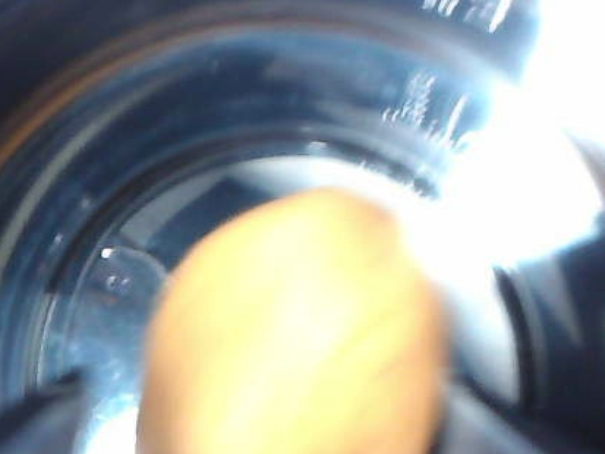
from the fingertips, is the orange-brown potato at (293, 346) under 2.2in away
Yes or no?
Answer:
yes
